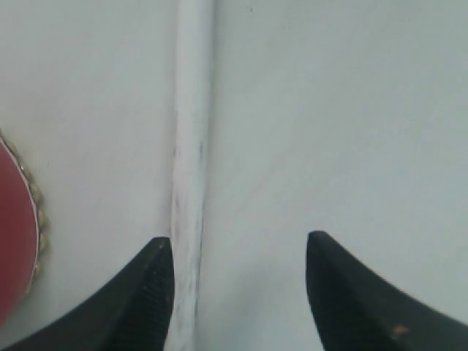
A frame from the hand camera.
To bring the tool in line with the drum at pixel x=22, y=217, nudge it left.
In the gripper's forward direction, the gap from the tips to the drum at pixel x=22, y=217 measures 1.3 in.
